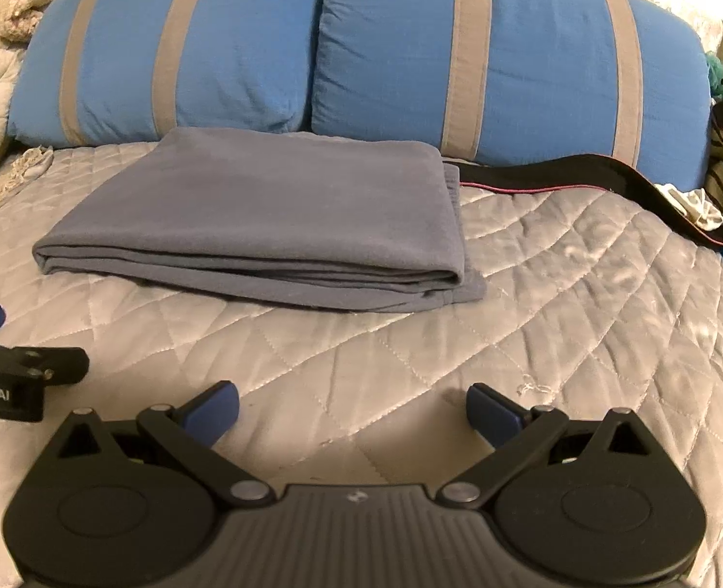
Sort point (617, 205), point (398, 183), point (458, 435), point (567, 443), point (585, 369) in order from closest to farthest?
point (567, 443) < point (458, 435) < point (585, 369) < point (398, 183) < point (617, 205)

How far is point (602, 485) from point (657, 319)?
226mm

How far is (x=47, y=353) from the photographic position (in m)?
0.12

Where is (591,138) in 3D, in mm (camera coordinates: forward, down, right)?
(344, -190, 281)

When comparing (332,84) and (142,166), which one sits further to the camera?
(332,84)

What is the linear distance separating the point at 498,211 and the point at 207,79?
1.274ft

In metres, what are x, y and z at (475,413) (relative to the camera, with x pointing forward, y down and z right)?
(0.132, 0.047, 0.045)

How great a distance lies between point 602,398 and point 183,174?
31.7 cm

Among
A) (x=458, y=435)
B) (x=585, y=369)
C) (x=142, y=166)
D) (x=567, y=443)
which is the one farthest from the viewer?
(x=142, y=166)

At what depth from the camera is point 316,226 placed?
19.2 cm

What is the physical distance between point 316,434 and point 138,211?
0.19 metres

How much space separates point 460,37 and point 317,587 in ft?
1.51

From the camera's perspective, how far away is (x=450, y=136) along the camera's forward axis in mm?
386

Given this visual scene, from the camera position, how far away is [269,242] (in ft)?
0.59

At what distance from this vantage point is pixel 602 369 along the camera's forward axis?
16.8 cm

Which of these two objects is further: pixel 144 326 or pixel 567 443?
pixel 144 326

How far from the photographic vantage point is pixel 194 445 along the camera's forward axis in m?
0.07

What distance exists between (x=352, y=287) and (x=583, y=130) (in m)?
0.37

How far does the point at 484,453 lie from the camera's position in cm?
13.1

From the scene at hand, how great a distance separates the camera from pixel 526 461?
0.07 metres

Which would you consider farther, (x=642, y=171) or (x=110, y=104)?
(x=110, y=104)

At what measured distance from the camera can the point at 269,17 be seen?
355mm

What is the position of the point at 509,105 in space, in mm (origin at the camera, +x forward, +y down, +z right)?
(351, -219, 172)
